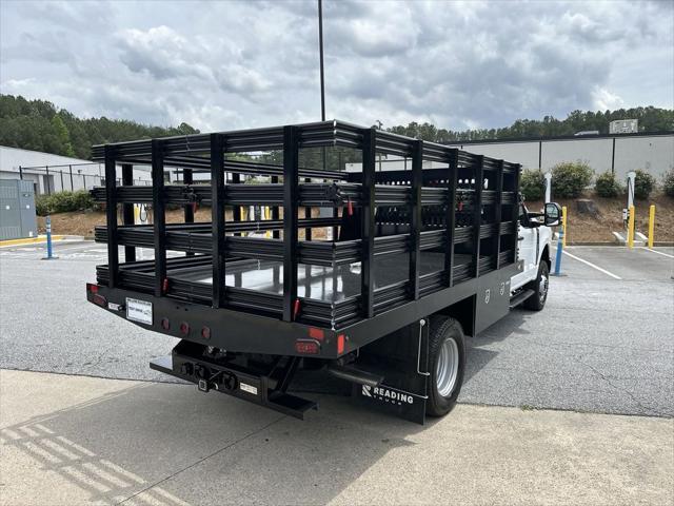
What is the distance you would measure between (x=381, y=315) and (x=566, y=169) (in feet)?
82.8

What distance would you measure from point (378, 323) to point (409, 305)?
0.37 metres

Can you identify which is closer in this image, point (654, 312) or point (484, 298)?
point (484, 298)

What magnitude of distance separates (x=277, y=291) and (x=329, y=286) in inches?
18.2

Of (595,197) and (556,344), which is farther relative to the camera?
(595,197)

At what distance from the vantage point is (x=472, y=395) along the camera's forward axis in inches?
181

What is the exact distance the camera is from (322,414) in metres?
4.22

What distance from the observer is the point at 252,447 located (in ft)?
12.0

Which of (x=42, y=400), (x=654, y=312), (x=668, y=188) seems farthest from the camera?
(x=668, y=188)

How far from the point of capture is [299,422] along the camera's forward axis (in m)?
4.09

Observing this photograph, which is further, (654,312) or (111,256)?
(654,312)

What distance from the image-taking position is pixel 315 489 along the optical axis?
10.2 feet

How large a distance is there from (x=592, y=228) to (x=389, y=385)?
21.6 meters

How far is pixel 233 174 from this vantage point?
4668mm

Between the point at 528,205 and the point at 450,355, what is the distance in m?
23.1

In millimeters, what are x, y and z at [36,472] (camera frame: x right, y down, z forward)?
(-1967, 1437, 3297)

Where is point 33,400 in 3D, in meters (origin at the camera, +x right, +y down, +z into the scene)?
(-2.71, 1.31, 4.50)

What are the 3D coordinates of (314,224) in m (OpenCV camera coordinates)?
(-0.24, -0.30, 5.25)

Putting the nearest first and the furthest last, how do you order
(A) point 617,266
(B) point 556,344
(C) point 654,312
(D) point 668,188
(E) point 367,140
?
1. (E) point 367,140
2. (B) point 556,344
3. (C) point 654,312
4. (A) point 617,266
5. (D) point 668,188

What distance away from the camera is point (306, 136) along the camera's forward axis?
2.80 metres

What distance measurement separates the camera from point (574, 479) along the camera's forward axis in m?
3.24

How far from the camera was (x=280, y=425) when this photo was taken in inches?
159

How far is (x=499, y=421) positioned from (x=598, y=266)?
1132 centimetres
